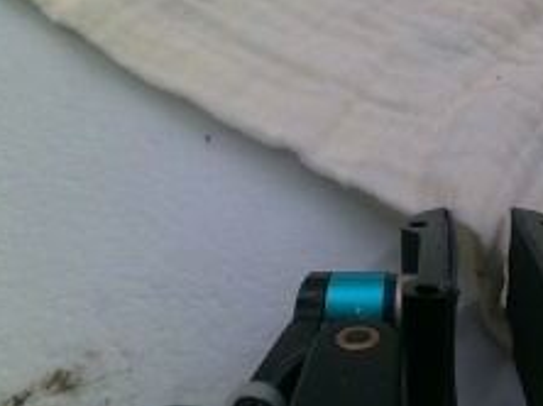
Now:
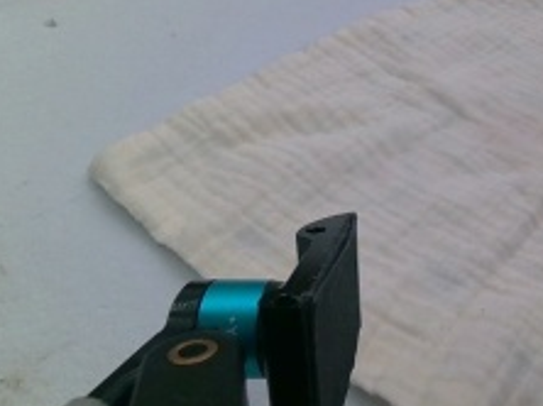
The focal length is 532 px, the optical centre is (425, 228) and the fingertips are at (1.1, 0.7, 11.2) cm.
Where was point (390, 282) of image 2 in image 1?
[369, 55]
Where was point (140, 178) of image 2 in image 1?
out of view
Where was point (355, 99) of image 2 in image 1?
out of view
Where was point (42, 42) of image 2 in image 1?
out of view
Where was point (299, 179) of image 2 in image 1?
out of view
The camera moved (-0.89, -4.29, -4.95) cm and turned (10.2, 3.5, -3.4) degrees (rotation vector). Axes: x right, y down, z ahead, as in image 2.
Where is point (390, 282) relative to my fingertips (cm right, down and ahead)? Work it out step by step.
Same point in image 1: (369, 55)
Lens distortion: small
Corrected for the turn = (369, 55) rotated by (-10.2, -3.5, 3.4) degrees = (346, 150)
Shift in y = 150 - 282 = -132 px
Pixels from centre = 150 - 228 = -78 px
Depth = (focal length * move down - pixels from centre * move ahead) / shift = (532 * (-4.29) - (-78) * (-4.95)) / (-132) = (-2282.28 - 386.1) / (-132) = -2668.38 / (-132) = 20.2 cm
Right of the camera = (x - centre x) * depth / focal length = (390 - 425) * 20.2 / 532 = -1.3 cm
Down from the camera = (y - centre y) * depth / focal length = (282 - 228) * 20.2 / 532 = 2.1 cm
From the fingertips = (right, down, depth) - fingertips = (-1.3, 2.1, 20.2) - (1.1, 0.7, 11.2) = (-2.4, 1.4, 9.0) cm
Between the fingers? no
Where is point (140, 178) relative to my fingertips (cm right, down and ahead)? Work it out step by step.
Same point in image 1: out of view, so can't triangulate
Depth: about 21.3 cm
Right of the camera = (x - centre x) * depth / focal length = (140 - 425) * 21.3 / 532 = -11.4 cm
Down from the camera = (y - centre y) * depth / focal length = (178 - 228) * 21.3 / 532 = -2.0 cm
From the fingertips = (right, down, depth) - fingertips = (-11.4, -2.0, 21.3) - (1.1, 0.7, 11.2) = (-12.5, -2.7, 10.1) cm
Between the fingers? no
